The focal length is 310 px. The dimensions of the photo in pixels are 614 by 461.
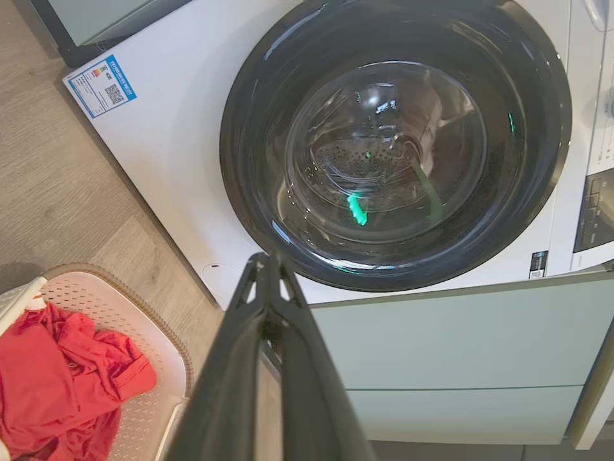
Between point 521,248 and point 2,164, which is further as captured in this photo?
point 521,248

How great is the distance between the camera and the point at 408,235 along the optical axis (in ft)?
1.859

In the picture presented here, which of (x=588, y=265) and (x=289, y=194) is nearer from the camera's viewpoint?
(x=289, y=194)

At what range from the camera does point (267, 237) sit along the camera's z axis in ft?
1.866

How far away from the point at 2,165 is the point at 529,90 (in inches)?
27.90

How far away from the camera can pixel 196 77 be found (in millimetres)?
441

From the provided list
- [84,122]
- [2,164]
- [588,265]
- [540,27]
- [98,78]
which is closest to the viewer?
[540,27]

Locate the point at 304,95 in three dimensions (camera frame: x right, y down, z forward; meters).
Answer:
(-0.004, -0.190, 0.438)

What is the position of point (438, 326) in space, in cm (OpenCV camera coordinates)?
(29.8, 21.8, 75.0)

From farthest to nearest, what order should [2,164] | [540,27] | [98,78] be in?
[98,78], [2,164], [540,27]

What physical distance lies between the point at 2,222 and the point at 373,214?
0.568m

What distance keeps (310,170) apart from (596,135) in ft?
1.347

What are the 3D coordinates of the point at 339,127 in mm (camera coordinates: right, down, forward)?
(49, -158, 482)

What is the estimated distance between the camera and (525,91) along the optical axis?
39.4 cm

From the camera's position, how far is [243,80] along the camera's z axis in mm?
408

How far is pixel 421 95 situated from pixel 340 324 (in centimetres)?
55.2

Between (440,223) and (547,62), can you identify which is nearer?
(547,62)

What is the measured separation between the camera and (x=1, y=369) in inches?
12.14

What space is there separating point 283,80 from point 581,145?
0.436 meters

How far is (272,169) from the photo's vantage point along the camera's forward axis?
19.95 inches

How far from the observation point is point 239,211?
54.1cm

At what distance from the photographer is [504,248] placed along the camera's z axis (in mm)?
530

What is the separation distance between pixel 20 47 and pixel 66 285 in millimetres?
405
